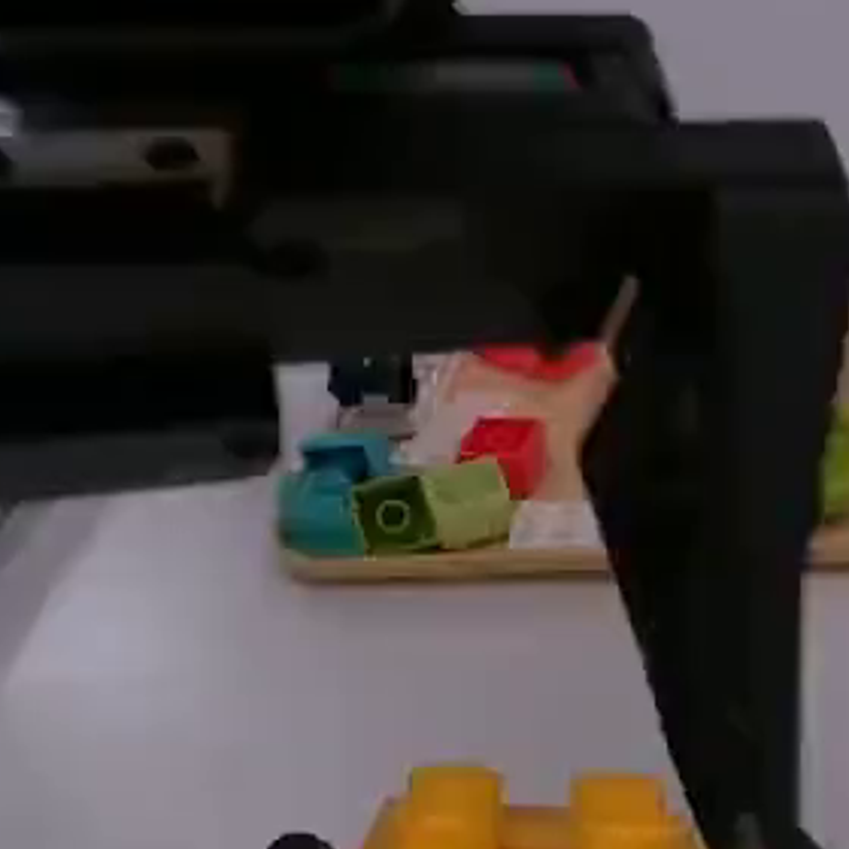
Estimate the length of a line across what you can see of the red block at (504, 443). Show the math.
Actual size ≈ 4.0 cm
Edges: (474, 423), (544, 470)
Size in the image = √((544 - 474)² + (470 - 423)²) = 84 px
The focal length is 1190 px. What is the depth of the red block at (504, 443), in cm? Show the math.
Distance = focal length · actual size / size in the image = 1190 · 4.0 / 84 = 56.7 cm
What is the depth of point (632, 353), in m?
0.158
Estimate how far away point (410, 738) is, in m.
0.411
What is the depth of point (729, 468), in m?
0.130
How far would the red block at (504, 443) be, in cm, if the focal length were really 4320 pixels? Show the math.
Distance = focal length · actual size / size in the image = 4320 · 4.0 / 84 = 205.7 cm
